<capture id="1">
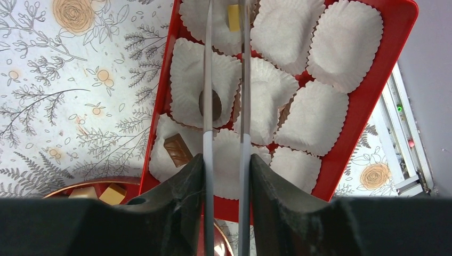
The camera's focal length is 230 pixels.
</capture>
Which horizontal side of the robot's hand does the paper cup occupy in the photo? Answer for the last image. Right
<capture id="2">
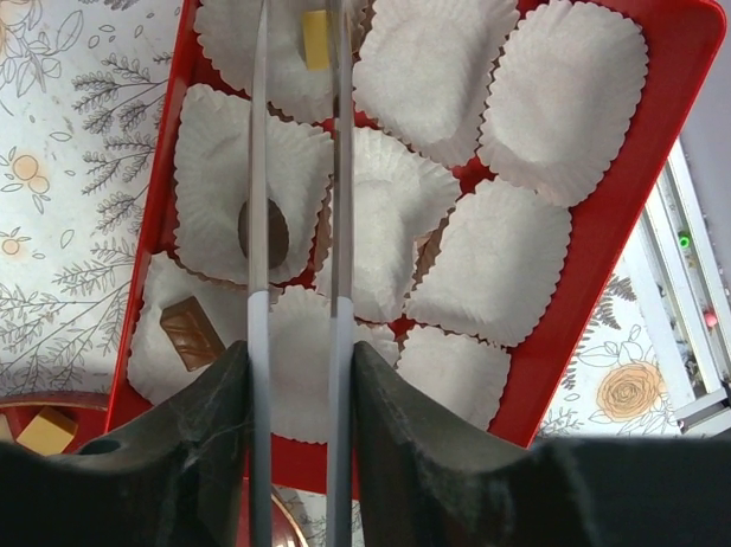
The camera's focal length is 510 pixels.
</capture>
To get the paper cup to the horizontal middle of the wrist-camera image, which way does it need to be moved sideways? Left
